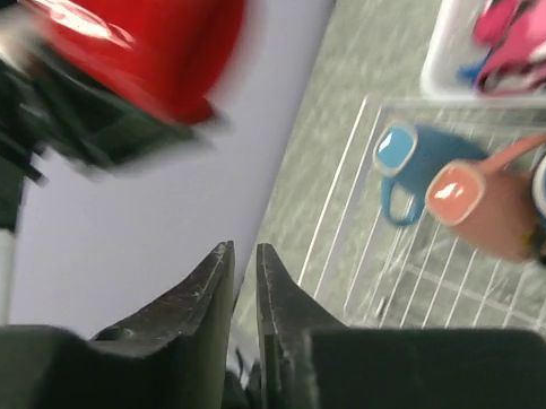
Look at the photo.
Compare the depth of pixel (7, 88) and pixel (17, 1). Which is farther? pixel (7, 88)
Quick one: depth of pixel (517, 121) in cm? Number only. 49.9
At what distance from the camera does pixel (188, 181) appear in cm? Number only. 86.2
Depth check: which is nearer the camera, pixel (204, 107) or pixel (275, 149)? pixel (204, 107)
